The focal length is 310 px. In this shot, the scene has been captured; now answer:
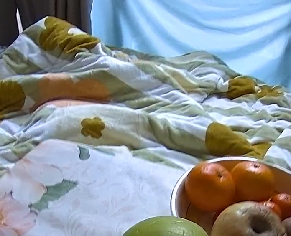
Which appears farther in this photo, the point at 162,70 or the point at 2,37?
the point at 2,37

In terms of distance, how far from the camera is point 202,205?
12.34 inches

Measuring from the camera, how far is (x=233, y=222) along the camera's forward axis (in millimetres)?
246

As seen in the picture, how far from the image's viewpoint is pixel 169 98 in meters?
0.968

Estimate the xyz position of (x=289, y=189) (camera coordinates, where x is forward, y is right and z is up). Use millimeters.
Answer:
(361, 185, -85)

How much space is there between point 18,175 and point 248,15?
4.392 feet

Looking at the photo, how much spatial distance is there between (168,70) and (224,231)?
93.1 cm

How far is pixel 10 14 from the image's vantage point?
1.528 m

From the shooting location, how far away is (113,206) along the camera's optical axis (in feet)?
1.144

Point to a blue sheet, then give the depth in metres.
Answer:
(218, 12), 1.445 metres

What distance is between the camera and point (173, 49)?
5.241 ft

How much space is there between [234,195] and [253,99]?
32.17 inches

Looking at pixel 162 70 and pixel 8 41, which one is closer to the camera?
pixel 162 70

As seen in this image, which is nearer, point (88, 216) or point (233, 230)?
point (233, 230)

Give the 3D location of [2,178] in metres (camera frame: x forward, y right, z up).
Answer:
(0.376, -0.189, -0.072)

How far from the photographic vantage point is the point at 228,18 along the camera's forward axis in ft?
4.724

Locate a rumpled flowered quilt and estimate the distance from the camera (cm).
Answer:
(88, 103), 87.2 cm

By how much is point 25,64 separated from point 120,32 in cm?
69.2

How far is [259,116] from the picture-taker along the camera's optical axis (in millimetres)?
973
